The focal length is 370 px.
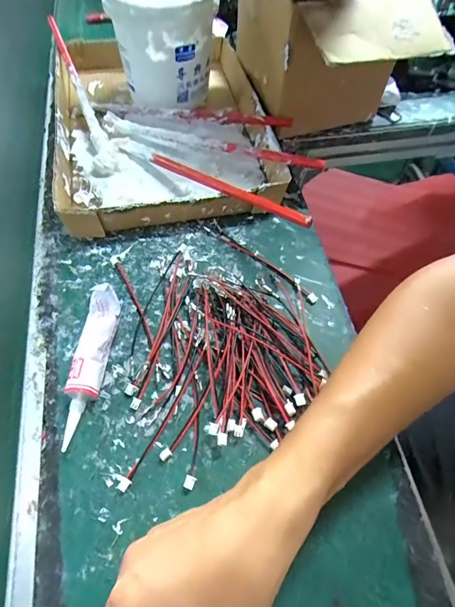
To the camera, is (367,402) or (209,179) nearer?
(367,402)

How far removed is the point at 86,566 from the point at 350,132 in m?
0.524

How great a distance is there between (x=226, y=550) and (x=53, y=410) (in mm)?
185

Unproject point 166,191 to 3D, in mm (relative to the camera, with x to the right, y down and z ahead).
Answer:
(-68, -125, 414)

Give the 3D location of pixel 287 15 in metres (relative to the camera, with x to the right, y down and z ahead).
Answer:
(0.062, -0.296, 0.380)

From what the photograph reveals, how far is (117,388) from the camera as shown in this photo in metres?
0.304

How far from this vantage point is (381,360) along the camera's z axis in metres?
0.230

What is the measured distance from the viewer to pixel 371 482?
277mm

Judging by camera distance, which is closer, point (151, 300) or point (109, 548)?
point (109, 548)

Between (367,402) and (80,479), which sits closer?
(367,402)

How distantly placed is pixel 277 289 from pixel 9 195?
63.3 centimetres

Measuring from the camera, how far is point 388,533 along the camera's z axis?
26.1 cm

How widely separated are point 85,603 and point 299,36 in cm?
51.2

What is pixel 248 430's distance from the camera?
291mm

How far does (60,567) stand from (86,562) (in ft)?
0.055

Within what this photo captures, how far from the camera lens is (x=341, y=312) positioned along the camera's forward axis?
0.346 metres

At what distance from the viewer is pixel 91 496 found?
26.5cm

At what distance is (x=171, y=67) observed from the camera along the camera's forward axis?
0.445m

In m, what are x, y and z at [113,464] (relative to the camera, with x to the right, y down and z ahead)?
(-0.085, 0.120, 0.275)

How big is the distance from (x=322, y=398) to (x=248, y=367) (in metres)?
0.087

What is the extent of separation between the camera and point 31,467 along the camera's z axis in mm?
278

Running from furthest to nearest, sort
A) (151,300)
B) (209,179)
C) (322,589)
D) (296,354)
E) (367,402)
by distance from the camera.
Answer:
(209,179) > (151,300) > (296,354) > (322,589) > (367,402)

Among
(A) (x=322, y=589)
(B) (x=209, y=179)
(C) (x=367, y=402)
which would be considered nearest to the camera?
(C) (x=367, y=402)
